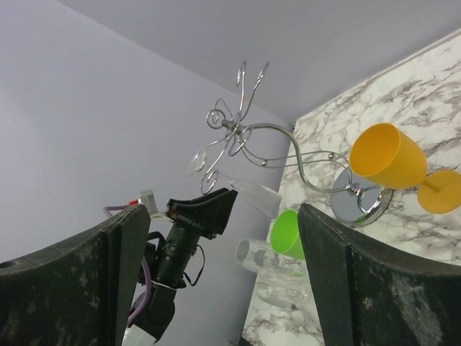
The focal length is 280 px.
In the direction the gripper is pointing, how far off is the green cup located at (285, 241)?
[1] 17 cm
[2] 8 cm
=> 1
How far do I need to slide sideways to line up with the green cup located at (285, 241)?
[1] 11 cm to the right
[2] 11 cm to the left
=> 1
